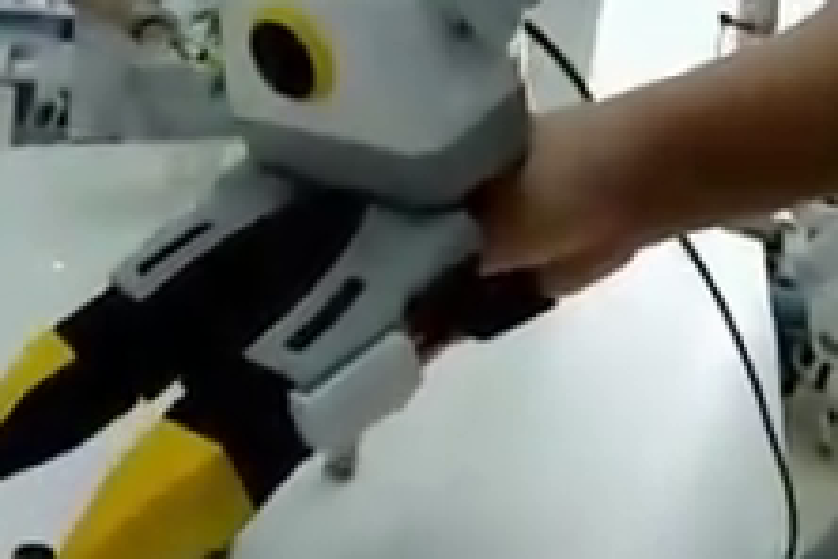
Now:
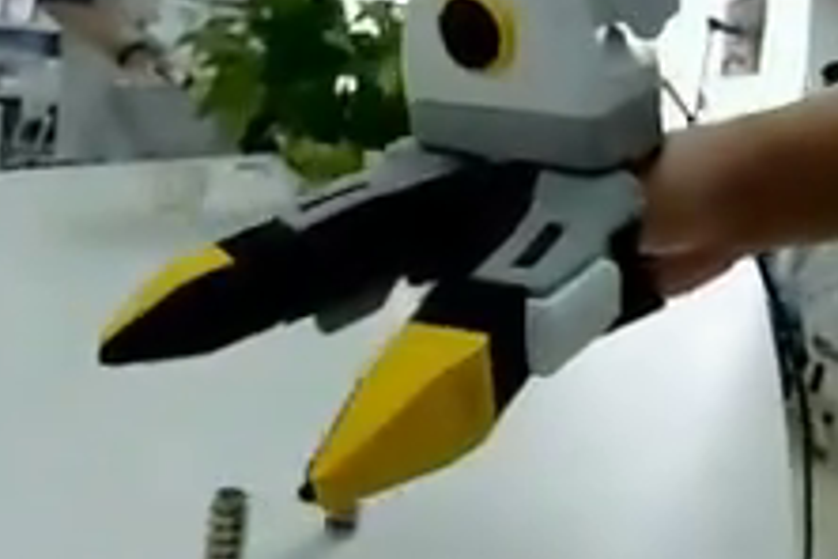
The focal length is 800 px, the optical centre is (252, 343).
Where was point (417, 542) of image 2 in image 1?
[412, 488]
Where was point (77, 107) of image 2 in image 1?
[91, 90]
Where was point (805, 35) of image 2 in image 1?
hidden
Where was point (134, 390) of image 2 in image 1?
hidden
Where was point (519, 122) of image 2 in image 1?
moved
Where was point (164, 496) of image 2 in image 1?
hidden
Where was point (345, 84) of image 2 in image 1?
hidden
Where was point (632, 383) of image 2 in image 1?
[629, 357]
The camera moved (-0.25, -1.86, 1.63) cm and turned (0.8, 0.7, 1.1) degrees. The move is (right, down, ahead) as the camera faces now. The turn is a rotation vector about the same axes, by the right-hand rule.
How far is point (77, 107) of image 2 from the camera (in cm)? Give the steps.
In image 1: (91, 90)
Lens distortion: too large to triangulate
Estimated depth ≈ 161.2 cm
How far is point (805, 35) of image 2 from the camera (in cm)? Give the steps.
In image 1: hidden, so can't triangulate
Estimated depth ≈ 377.9 cm
